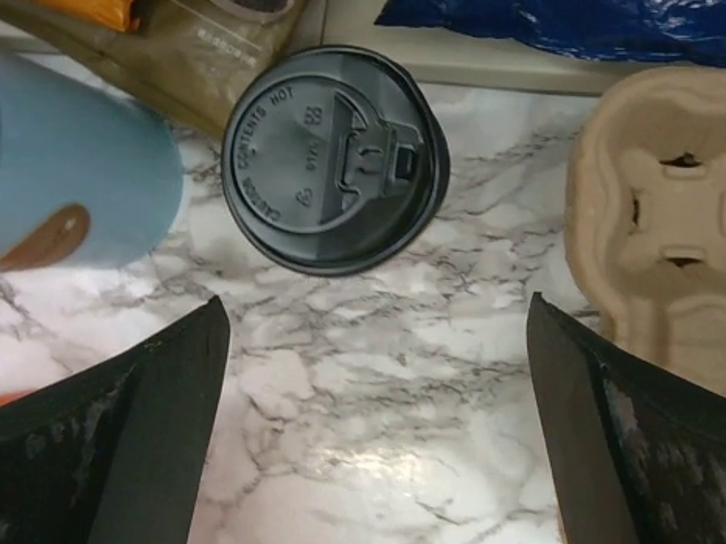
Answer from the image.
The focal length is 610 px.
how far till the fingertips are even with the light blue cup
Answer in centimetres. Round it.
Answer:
about 11 cm
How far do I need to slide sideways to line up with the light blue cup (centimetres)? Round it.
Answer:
15 cm to the left
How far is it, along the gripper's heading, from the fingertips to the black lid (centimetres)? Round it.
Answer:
about 9 cm
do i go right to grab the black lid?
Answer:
no
